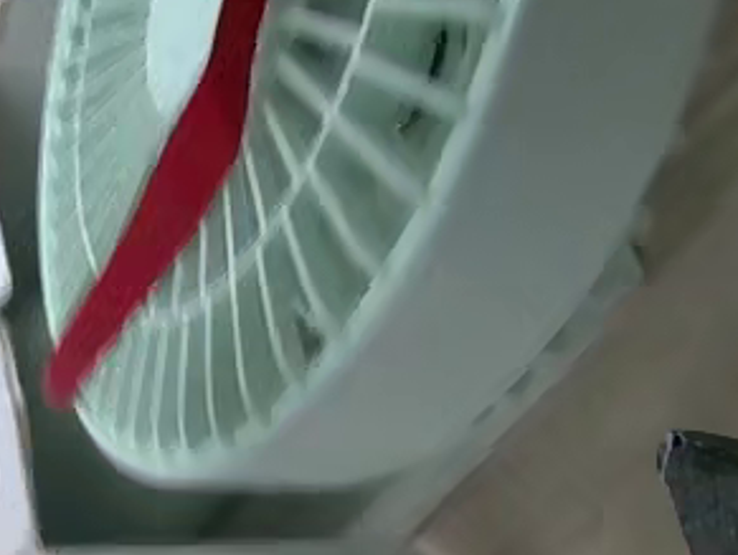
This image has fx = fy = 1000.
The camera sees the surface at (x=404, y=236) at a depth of 9 centimetres.
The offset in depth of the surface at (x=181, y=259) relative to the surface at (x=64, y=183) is -5 centimetres.
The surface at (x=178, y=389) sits 13 centimetres from the camera.
